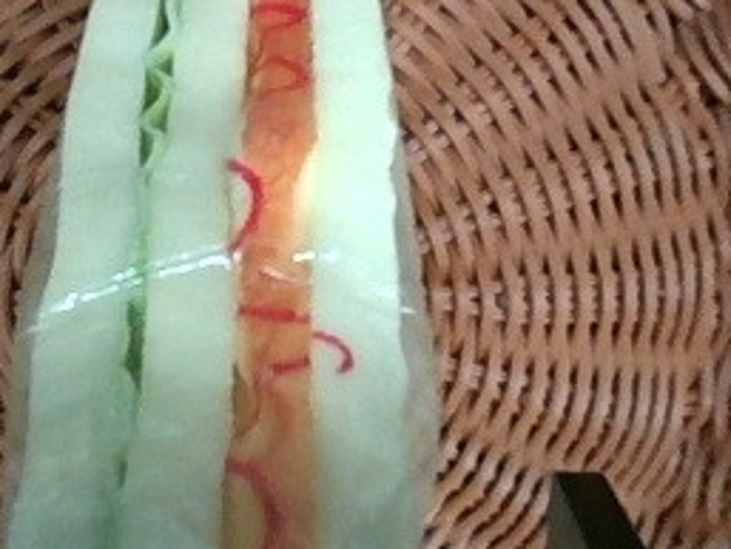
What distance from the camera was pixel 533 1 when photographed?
215mm

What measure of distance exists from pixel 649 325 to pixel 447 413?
0.148ft

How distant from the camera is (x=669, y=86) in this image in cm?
22.3

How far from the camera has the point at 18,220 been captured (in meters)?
0.215

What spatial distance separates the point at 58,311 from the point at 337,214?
4.1 centimetres

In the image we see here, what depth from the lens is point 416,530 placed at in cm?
14.4

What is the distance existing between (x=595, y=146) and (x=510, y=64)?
0.079 feet

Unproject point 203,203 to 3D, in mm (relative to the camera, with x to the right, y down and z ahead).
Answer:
(-23, -10, 157)

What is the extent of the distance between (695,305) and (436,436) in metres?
0.097

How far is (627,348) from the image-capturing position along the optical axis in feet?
0.761

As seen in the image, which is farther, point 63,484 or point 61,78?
point 61,78

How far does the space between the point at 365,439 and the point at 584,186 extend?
0.320 ft

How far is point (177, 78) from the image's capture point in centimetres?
17.0

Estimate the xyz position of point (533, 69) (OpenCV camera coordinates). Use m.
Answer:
(0.033, -0.041, 0.217)

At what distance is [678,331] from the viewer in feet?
0.768

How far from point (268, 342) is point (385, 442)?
20mm

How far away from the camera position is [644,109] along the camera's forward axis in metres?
0.222

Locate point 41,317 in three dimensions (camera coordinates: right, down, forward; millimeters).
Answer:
(-44, 6, 150)

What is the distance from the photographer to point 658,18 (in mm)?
221
